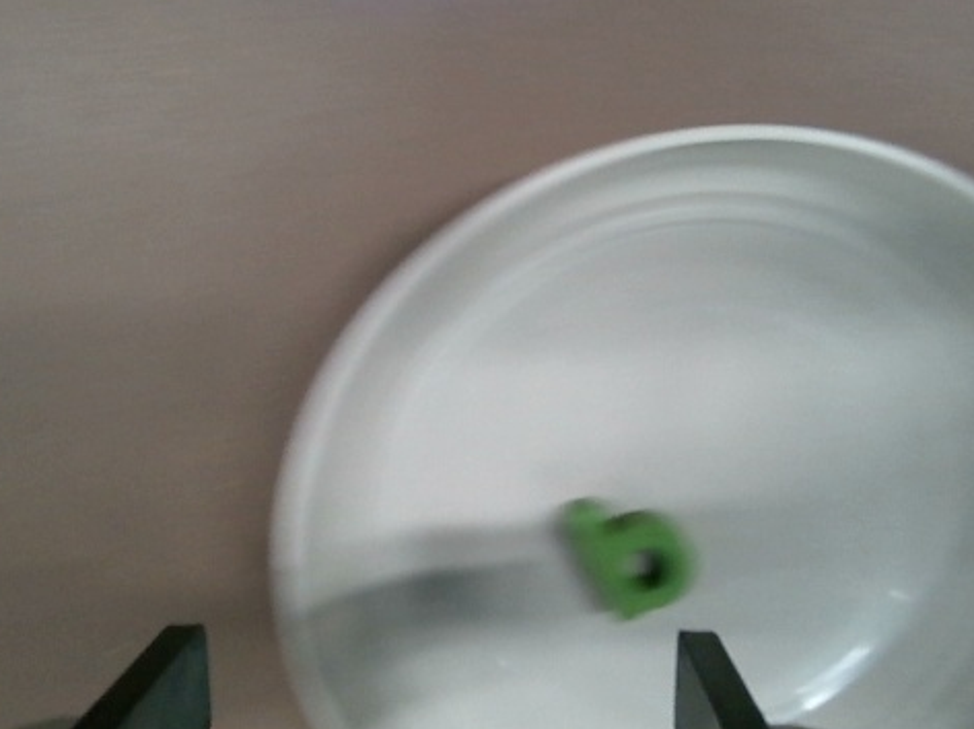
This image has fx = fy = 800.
by how far is the beige plate at (373, 357) above or below the gripper axis in the wrist cam image
1. 5.8 cm up
2. 5.8 cm down
=> 1. 5.8 cm up
Tell me the sideways distance I'd have to cover to line up with the beige plate at (373, 357). I need it in cm.
=> 1.7 cm left
Along the approach axis only, how far from the fingertips to the beige plate at (373, 357) (cm)?
=> 2.1 cm
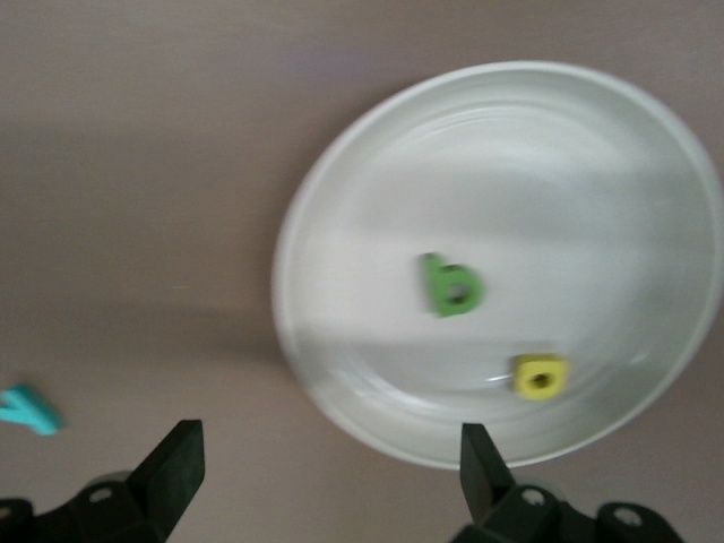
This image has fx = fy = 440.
by how far is the beige plate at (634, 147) above or below the gripper axis in the wrist cam image
1. 11.1 cm up
2. 11.1 cm down
=> 1. 11.1 cm up
Tell me the sideways distance I'd have to cover to line up with the beige plate.
1. 12.7 cm left
2. 12.7 cm right
=> 2. 12.7 cm right
Along the approach axis only, how far from the fingertips to the beige plate?
1. 0.9 cm
2. 1.8 cm
3. 3.5 cm
=> 3. 3.5 cm
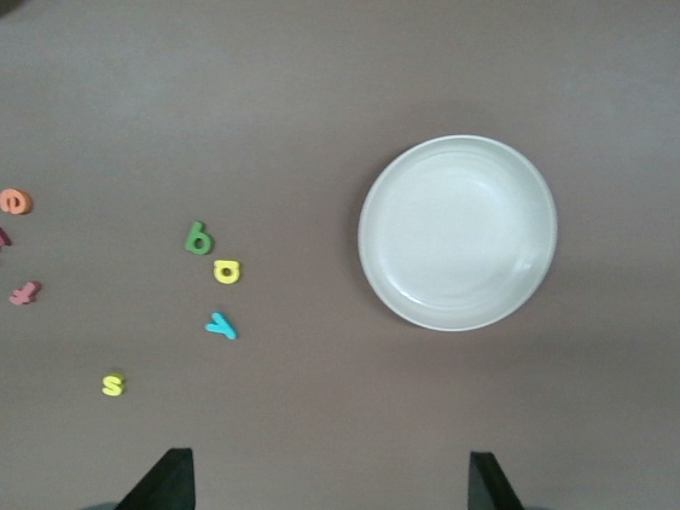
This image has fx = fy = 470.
by how far is the beige plate at (459, 233) above or below the gripper axis in the wrist cam image
1. 8.2 cm up
2. 8.2 cm down
=> 1. 8.2 cm up
Tell me the sideways distance I'd have to cover to line up with the beige plate at (459, 233).
1. 11.2 cm left
2. 11.2 cm right
=> 2. 11.2 cm right
Along the approach axis only, how far from the fingertips to the beige plate at (459, 233)?
1. 33.9 cm
2. 20.5 cm
=> 1. 33.9 cm
